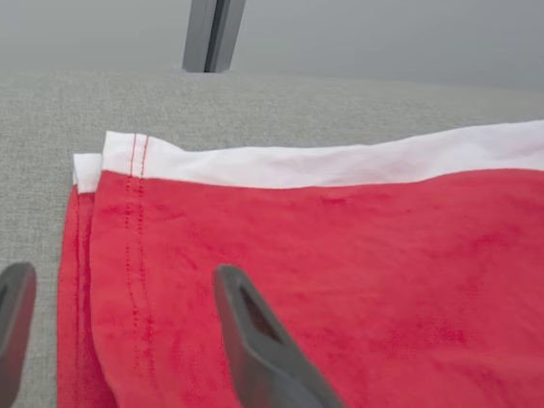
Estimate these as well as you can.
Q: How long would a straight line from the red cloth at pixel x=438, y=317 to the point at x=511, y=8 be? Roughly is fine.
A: Around 644 mm.
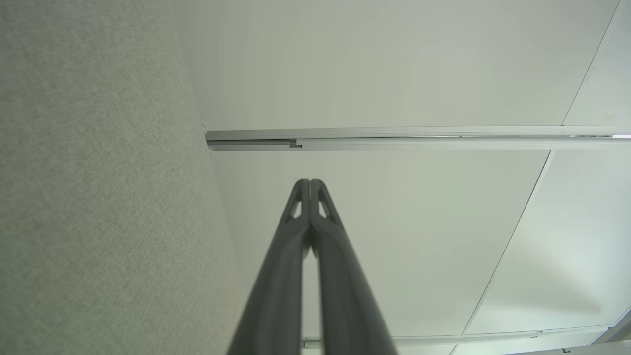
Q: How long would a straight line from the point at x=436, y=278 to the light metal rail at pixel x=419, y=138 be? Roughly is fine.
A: Around 615 mm.
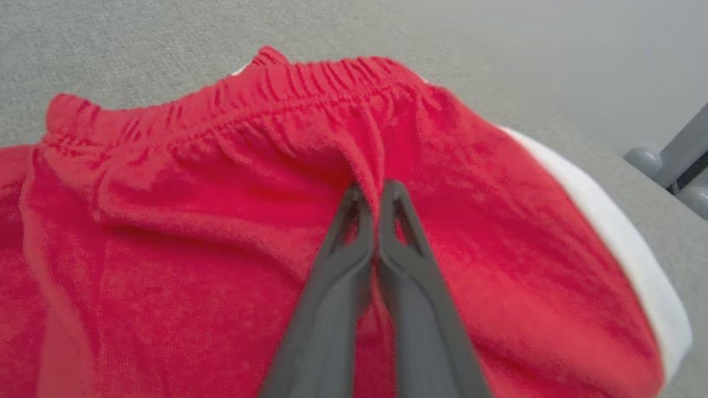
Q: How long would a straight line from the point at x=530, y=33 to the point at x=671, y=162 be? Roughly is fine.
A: Around 228 mm.
